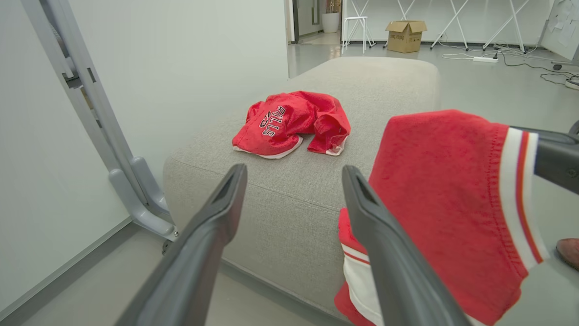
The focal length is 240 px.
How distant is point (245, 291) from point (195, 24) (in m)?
0.824

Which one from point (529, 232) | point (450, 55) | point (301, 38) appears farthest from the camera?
point (301, 38)

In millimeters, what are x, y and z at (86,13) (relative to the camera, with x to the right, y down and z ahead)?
(-473, -348, 518)

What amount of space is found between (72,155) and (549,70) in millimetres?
3215

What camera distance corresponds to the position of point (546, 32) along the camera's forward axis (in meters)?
2.272

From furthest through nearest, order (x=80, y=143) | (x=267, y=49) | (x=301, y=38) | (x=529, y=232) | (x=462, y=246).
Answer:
(x=301, y=38) → (x=267, y=49) → (x=80, y=143) → (x=462, y=246) → (x=529, y=232)

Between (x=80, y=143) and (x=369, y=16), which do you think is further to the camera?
(x=369, y=16)

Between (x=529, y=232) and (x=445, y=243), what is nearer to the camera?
(x=529, y=232)

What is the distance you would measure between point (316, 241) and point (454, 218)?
0.222 meters

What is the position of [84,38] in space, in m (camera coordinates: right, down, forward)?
(-0.482, -0.293, 0.527)

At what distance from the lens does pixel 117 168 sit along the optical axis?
0.660 meters

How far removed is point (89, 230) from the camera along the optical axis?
0.630 meters

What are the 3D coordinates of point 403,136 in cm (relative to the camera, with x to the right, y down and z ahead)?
(8.7, -2.1, 18.3)

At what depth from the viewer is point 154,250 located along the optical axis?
0.699 meters

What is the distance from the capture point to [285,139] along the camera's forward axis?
425 millimetres

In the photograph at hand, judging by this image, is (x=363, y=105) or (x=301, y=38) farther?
(x=301, y=38)

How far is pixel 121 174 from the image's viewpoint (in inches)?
26.13

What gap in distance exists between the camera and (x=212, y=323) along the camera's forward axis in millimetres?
529

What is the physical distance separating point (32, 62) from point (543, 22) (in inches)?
150.78

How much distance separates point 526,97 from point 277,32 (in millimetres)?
1675

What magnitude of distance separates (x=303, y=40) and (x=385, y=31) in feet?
4.642

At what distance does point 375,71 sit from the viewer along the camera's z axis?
860mm

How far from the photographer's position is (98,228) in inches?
25.50
